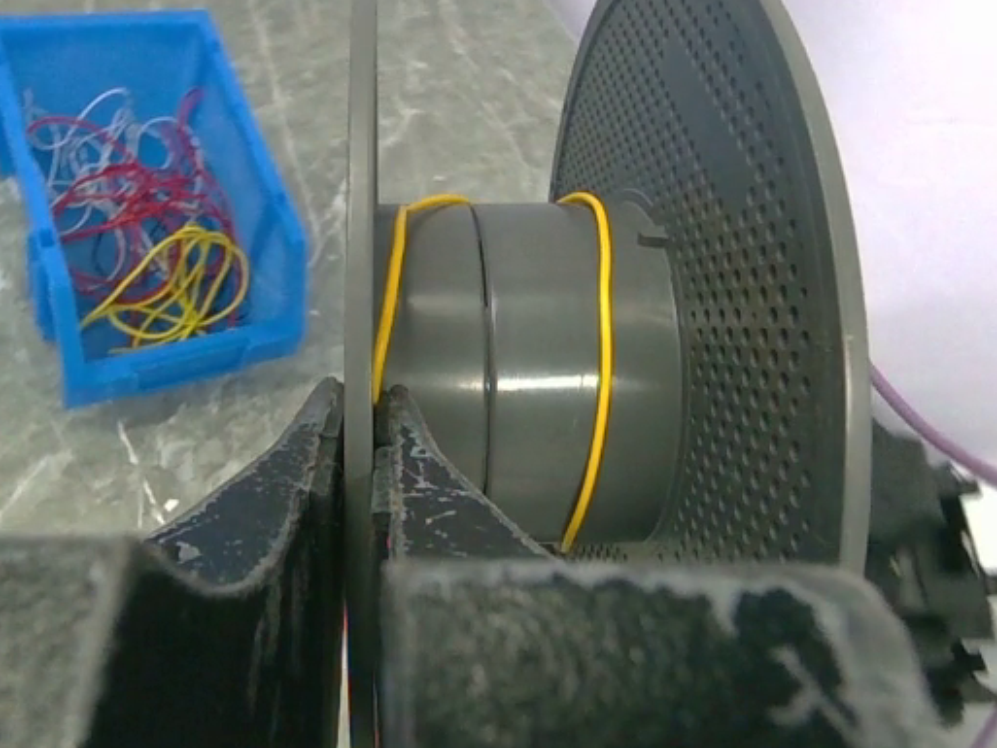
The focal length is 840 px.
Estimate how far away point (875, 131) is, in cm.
74.3
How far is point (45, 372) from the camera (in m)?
0.535
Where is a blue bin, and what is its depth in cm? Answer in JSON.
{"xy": [185, 360], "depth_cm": 51.8}
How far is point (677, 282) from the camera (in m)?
0.168
